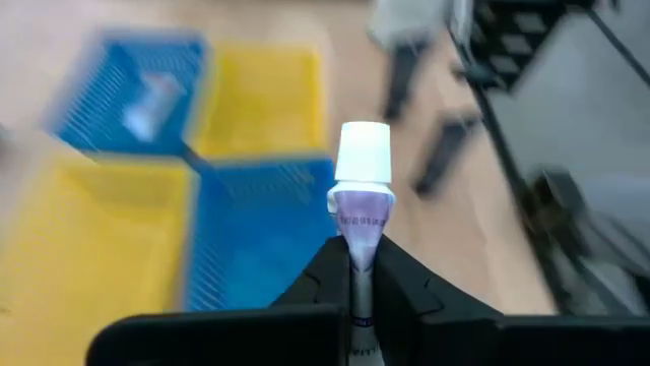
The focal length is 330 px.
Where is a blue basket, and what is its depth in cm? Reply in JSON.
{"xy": [262, 220], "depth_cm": 31.0}
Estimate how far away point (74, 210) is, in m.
0.272
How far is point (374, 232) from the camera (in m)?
0.092
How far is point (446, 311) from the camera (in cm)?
5.8
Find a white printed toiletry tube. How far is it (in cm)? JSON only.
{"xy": [147, 112], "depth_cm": 36.0}
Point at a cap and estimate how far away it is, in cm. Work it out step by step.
Position in the image: (364, 145)
Edges: (340, 150), (390, 153)
Size in pixels = √((390 - 340)² + (153 - 150)²) = 50 px
Actual size ≈ 1.6 cm
Depth = focal length · actual size / size in pixels = 330 · 1.6 / 50 = 10.6 cm
